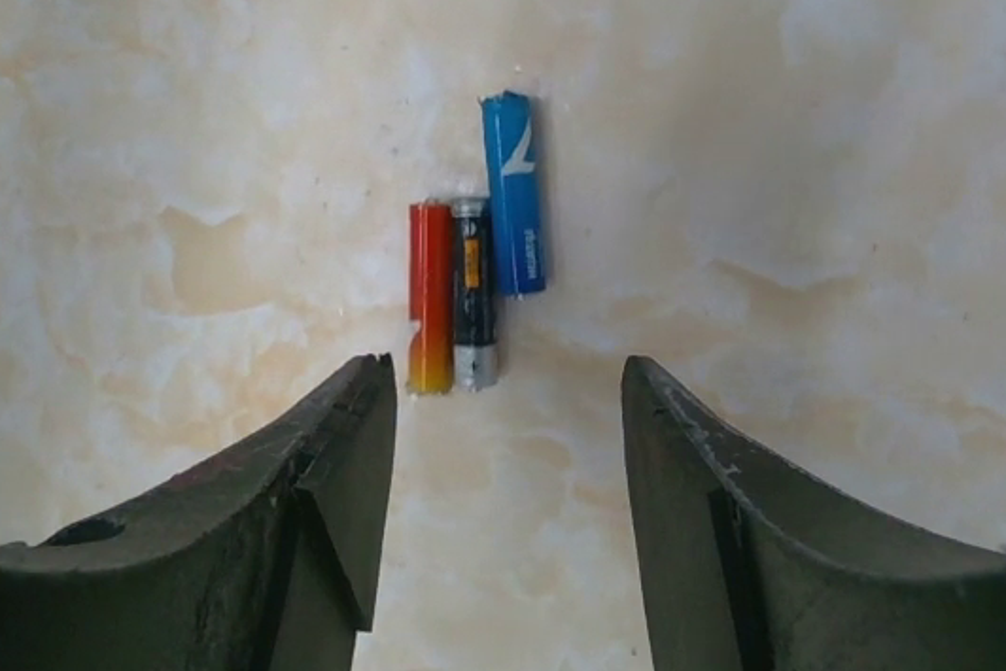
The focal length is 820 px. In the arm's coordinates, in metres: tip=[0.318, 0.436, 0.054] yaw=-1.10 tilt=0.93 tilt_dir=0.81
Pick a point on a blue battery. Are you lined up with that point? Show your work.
Blue battery: pixel (503, 112)
Spot straight below the gripper: (568, 353)
Gap right in the picture ~ -0.010 m
Gap up in the picture ~ 0.051 m
Picture right, in the arm's axes = (cos(yaw), sin(yaw)) = (cos(-1.10), sin(-1.10)) = (0.454, -0.891)
Picture up, in the arm's axes = (-sin(yaw), cos(yaw)) = (0.891, 0.454)
Move = gap right * picture right + gap up * picture up = -0.010 * (0.454, -0.891) + 0.051 * (0.891, 0.454) = (0.041, 0.032) m
Target = tip + move = (0.318, 0.436) + (0.041, 0.032) = (0.359, 0.468) m
Length of the move = sqrt(0.041**2 + 0.032**2) = 0.052 m
Lined up (within 0.02 m)? 0.052 >= 0.02, so no
